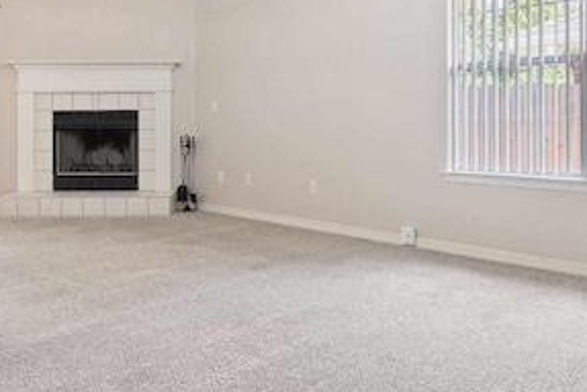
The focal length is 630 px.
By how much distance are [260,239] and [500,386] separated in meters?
2.92

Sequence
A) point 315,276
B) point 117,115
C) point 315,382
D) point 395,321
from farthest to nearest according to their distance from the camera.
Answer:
point 117,115 > point 315,276 > point 395,321 > point 315,382

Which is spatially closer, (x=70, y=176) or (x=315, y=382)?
(x=315, y=382)

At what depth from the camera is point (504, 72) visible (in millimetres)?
4434

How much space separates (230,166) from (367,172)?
177 centimetres

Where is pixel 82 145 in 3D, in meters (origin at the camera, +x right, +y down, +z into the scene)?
(-2.29, -0.56, 6.68)

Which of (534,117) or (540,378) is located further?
(534,117)

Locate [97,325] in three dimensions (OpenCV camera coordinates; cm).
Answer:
(-94, 60, 305)

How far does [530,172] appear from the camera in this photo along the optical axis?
173 inches

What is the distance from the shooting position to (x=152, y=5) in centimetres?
659

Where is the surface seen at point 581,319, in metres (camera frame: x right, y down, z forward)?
(1.40, 0.58, 3.28)

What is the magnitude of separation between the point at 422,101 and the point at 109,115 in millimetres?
3433

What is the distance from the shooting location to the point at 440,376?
8.39 feet

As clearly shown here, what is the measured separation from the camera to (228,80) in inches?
252

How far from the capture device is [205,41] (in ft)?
21.7

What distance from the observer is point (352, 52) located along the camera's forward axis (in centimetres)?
521

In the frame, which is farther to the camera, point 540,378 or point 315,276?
point 315,276

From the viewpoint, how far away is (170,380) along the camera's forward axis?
245cm

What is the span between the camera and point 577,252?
4.18 metres

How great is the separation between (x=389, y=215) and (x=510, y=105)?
1.29m

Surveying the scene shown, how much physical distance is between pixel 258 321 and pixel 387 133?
2.40m

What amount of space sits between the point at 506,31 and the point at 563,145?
875 millimetres

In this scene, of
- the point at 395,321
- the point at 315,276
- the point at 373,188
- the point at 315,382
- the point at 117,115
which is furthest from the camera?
the point at 117,115
